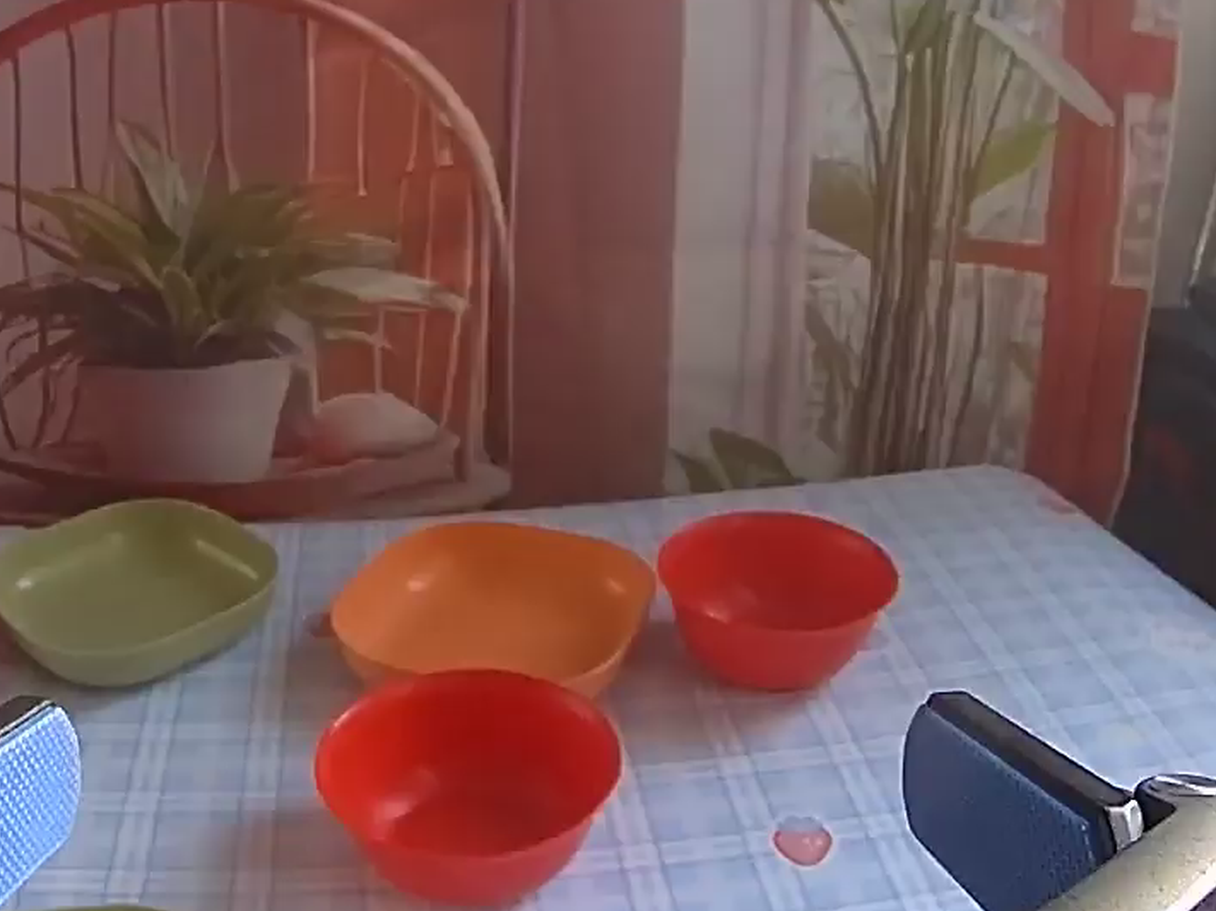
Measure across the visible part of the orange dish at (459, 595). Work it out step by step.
Actual size: about 15.5 cm
Opposite edges: (338, 594), (645, 615)
Size in pixels = sqrt((645 - 338)^2 + (615 - 594)^2) = 308 px
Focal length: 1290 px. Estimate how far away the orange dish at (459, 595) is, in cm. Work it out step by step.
Distance = focal length * actual size / size in pixels = 1290 * 15.5 / 308 = 64.9 cm
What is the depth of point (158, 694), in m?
0.607
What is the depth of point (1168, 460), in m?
1.024
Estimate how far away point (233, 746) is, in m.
0.573
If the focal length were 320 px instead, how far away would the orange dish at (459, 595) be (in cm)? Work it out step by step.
Distance = focal length * actual size / size in pixels = 320 * 15.5 / 308 = 16.1 cm
